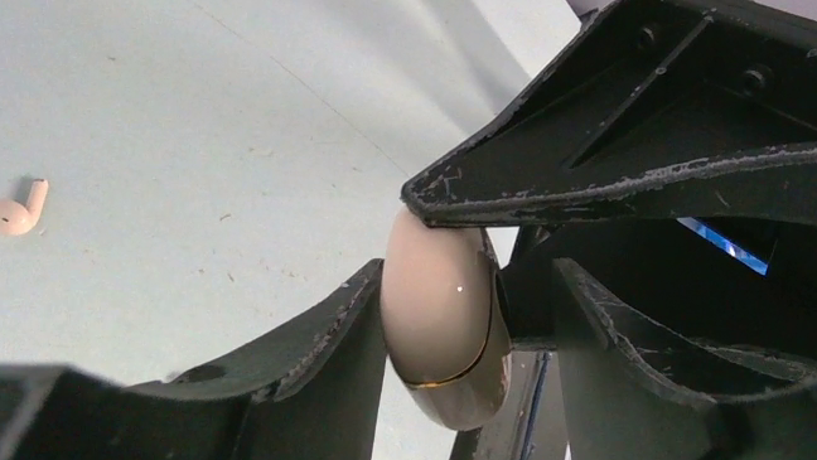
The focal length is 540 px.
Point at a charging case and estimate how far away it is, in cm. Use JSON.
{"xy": [444, 327], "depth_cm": 10.7}
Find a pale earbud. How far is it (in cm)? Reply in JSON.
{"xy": [14, 213], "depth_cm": 25.1}
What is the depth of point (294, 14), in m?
0.406
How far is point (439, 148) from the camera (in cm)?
49.5
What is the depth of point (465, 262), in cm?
11.6
